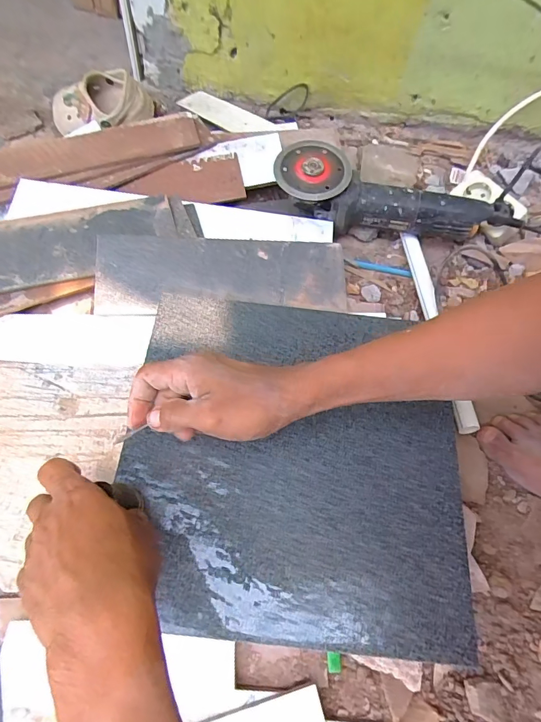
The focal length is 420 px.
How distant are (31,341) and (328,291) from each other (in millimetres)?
346

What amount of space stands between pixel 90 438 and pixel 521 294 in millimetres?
356

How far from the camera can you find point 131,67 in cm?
70.1

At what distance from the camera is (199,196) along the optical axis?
583 millimetres

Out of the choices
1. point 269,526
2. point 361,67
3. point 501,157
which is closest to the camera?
point 269,526

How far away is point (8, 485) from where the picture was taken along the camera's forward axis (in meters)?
0.35

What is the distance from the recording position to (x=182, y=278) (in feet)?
1.61

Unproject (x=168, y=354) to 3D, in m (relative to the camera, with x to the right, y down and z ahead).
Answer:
(-0.098, -0.006, 0.406)

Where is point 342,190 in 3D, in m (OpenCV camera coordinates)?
(0.092, -0.217, 0.534)

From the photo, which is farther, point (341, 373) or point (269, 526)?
point (269, 526)

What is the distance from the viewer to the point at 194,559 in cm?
33.0

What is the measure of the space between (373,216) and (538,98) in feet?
1.08

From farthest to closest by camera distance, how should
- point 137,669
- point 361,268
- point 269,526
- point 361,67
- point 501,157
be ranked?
point 501,157 → point 361,67 → point 361,268 → point 269,526 → point 137,669

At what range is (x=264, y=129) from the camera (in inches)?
26.40

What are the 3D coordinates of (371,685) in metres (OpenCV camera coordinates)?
(0.090, 0.290, 0.376)

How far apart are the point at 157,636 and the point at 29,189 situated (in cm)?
56.3

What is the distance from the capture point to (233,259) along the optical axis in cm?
50.5

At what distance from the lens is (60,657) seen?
18.5 centimetres

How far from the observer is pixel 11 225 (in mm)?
495

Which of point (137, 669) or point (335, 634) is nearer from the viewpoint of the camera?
point (137, 669)

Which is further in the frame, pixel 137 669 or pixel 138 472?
pixel 138 472

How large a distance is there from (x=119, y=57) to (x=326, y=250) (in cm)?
53.1

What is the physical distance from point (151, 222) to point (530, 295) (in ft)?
1.37
